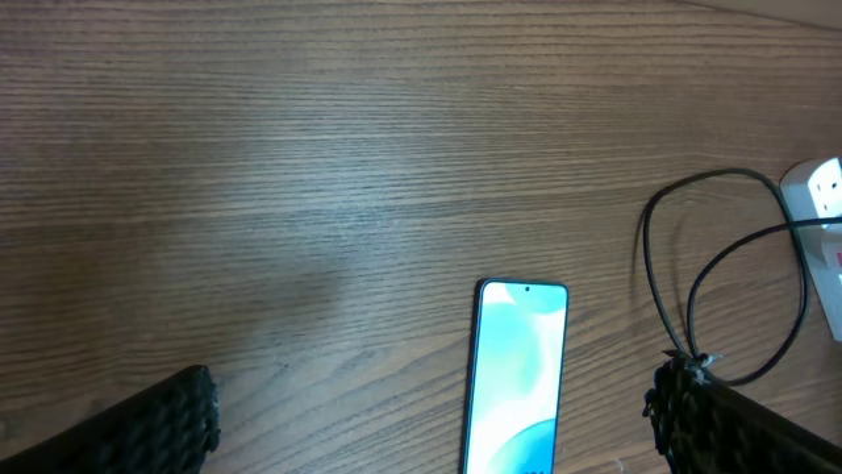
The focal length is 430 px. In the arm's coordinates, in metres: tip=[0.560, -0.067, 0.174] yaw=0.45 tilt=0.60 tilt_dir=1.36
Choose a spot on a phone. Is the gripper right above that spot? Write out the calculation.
Phone: pixel (513, 399)
Spot straight below the gripper: (307, 292)
Gap right in the image ≈ 0.144 m
Gap up in the image ≈ -0.081 m
Image right, in the arm's axes = (cos(yaw), sin(yaw)) = (cos(0.45), sin(0.45)) = (0.900, 0.435)
Image up, in the arm's axes = (-sin(yaw), cos(yaw)) = (-0.435, 0.900)
Move = gap right · image right + gap up · image up = 0.144 · (0.900, 0.435) + (-0.081) · (-0.435, 0.900) = (0.165, -0.010) m
Goal = tip + move = (0.560, -0.067) + (0.165, -0.010) = (0.725, -0.077) m
Length of the move = √(0.165² + (-0.010)²) = 0.165 m
Lined up (within 0.02 m)? 0.165 ≥ 0.02, so no
